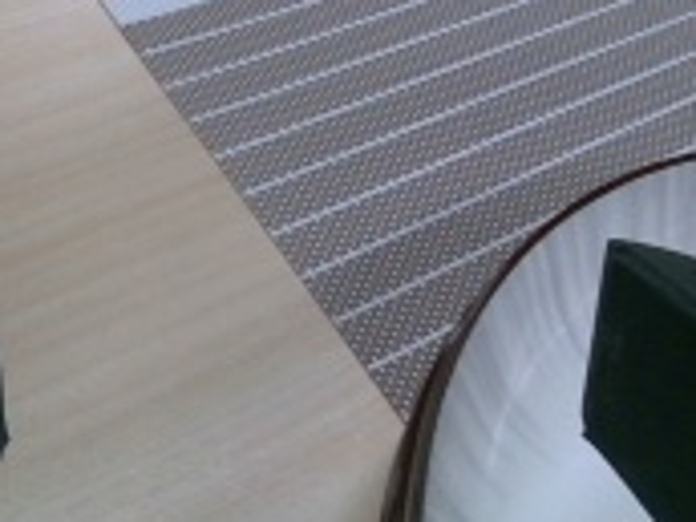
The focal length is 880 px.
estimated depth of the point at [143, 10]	23.4 cm
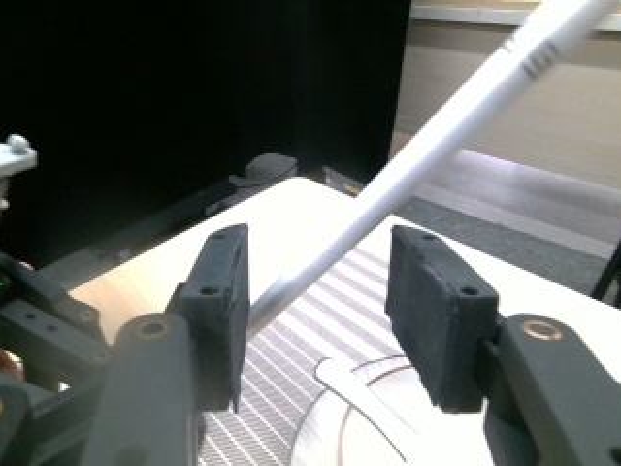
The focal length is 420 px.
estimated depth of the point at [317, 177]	172.7 cm
